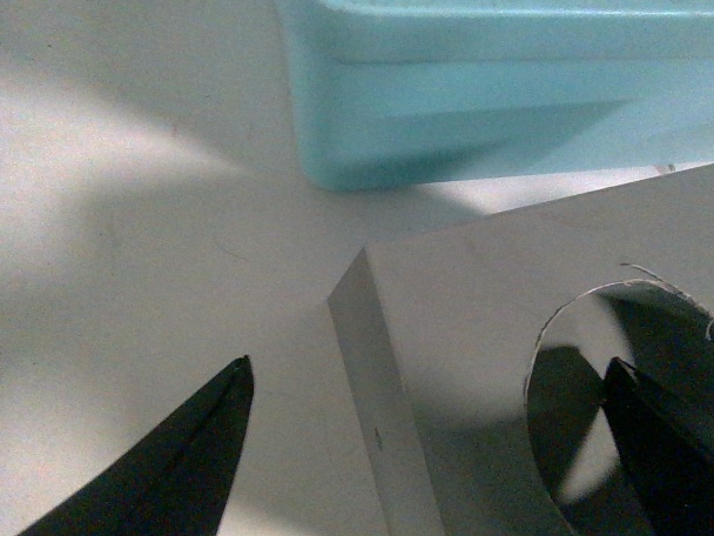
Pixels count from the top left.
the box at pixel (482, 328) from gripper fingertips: 2.2 cm.
